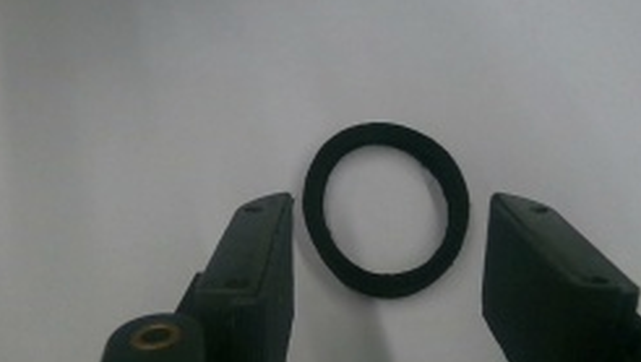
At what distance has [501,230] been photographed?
0.304ft

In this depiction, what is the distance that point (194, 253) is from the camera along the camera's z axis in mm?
146

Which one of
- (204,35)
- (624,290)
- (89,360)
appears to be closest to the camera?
(624,290)

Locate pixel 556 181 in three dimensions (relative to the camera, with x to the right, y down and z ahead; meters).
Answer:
(0.066, 0.000, 0.157)

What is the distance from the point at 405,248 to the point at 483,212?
0.024 metres

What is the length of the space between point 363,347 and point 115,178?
8.0cm

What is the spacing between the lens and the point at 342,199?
6.03 inches

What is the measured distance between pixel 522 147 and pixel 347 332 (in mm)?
73

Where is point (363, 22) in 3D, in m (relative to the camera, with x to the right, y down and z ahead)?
(0.014, -0.050, 0.179)

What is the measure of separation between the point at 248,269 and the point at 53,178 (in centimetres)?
10.1

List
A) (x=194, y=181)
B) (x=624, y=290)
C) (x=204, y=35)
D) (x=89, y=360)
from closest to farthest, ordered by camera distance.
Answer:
(x=624, y=290), (x=89, y=360), (x=194, y=181), (x=204, y=35)

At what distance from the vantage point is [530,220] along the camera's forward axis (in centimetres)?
8.9

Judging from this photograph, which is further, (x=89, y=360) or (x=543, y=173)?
(x=543, y=173)

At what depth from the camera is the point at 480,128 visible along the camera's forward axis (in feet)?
0.537

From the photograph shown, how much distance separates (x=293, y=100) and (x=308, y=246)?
45 millimetres

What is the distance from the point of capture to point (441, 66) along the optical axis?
6.79 inches

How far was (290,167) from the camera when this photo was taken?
15.7 centimetres

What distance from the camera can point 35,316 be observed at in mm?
138

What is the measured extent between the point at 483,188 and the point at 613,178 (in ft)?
0.125

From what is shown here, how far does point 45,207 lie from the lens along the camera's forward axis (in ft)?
0.493

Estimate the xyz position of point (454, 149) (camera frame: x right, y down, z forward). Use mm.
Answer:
(38, -9, 160)

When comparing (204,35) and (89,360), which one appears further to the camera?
(204,35)

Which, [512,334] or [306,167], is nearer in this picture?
[512,334]
